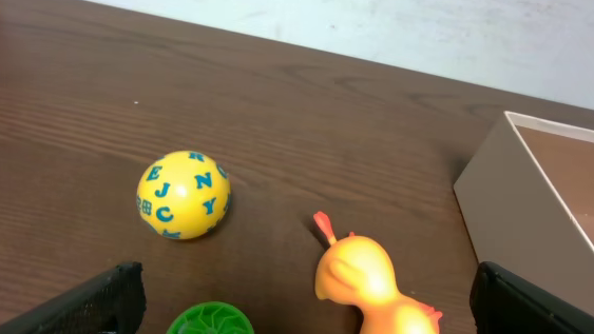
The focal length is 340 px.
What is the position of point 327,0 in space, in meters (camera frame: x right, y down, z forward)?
(0.048, -0.260, 0.527)

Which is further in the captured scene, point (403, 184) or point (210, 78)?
point (210, 78)

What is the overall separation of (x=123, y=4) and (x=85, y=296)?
0.623m

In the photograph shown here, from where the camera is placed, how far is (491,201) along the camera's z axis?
0.300 meters

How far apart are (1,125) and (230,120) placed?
0.706 ft

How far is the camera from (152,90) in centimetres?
41.1

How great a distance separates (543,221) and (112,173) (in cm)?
34.5

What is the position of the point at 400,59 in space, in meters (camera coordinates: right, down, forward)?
(0.177, -0.185, 0.580)

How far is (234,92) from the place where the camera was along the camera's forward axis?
439 mm

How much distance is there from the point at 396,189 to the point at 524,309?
28.9cm

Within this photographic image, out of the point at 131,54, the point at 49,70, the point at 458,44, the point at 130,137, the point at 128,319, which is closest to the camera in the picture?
the point at 128,319

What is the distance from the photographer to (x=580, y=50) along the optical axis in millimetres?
537

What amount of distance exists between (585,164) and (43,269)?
475mm

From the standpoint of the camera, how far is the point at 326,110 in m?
0.445

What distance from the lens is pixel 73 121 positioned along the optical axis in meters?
0.346

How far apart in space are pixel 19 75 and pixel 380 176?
1.379 feet

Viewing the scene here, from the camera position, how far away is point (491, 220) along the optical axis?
0.295 meters

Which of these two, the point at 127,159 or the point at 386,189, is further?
the point at 386,189

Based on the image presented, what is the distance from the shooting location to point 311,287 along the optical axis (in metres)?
0.260

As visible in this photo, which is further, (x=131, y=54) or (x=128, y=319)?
(x=131, y=54)

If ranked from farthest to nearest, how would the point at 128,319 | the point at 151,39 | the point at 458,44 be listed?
the point at 458,44, the point at 151,39, the point at 128,319

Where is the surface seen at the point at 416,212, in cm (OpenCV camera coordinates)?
(11.8, 4.5, 33.8)

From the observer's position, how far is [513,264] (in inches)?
10.13
